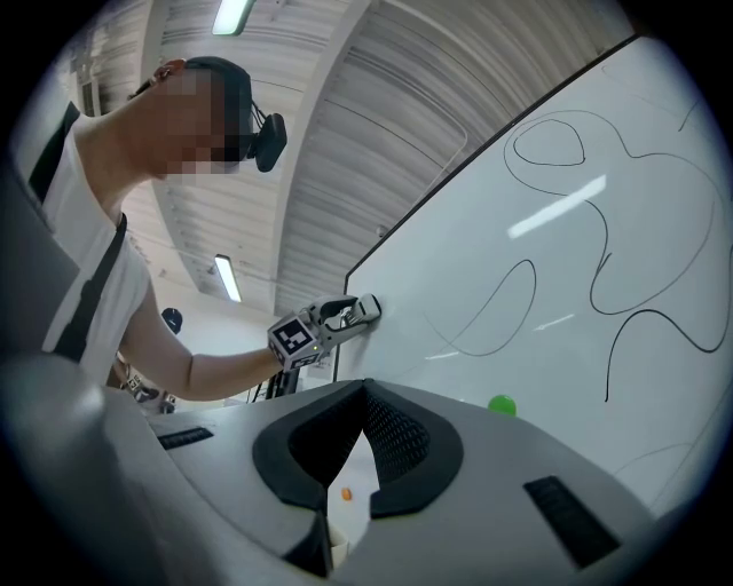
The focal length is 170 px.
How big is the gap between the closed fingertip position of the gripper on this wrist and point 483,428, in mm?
78

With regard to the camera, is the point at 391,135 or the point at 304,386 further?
the point at 304,386

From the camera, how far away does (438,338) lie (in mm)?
245

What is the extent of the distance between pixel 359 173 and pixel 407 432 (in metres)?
1.790

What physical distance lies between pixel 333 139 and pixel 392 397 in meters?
1.731

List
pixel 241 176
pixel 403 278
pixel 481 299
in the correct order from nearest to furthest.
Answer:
pixel 481 299 < pixel 403 278 < pixel 241 176

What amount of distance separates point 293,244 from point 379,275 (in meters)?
2.048

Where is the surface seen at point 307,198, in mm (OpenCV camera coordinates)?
(-622, -962, 1641)

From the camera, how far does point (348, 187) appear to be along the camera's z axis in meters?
1.549

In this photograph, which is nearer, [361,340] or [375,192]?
[361,340]

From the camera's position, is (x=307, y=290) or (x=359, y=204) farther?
(x=307, y=290)

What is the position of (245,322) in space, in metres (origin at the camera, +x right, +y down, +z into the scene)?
(-2.485, 0.657, 3.105)

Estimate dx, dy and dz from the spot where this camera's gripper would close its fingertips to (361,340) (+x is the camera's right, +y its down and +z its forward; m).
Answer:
(-0.007, 0.075, 0.323)

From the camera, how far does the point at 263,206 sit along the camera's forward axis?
1665mm

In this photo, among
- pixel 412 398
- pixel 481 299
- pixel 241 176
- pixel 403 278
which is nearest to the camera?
pixel 412 398

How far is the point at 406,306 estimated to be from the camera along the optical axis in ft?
1.101

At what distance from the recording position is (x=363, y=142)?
119.3cm

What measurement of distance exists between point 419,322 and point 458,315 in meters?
0.075

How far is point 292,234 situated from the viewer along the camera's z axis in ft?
6.628

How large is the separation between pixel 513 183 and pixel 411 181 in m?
1.564

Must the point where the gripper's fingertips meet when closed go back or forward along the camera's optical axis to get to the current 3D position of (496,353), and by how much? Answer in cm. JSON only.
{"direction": "forward", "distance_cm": 5.8}

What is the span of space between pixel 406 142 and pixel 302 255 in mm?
1863

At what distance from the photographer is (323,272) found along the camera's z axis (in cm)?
266.3

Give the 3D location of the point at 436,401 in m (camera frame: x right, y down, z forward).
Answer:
(0.035, 0.056, 0.075)

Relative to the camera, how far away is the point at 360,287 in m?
0.552

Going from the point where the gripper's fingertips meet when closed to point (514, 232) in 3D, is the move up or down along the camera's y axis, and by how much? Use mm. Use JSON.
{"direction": "up", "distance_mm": 130}

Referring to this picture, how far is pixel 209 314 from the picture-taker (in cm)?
274.4
